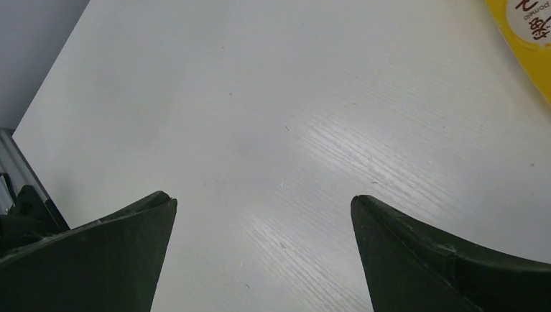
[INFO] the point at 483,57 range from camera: 271 mm.
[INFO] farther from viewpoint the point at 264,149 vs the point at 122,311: The point at 264,149.
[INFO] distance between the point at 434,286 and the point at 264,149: 273 mm.
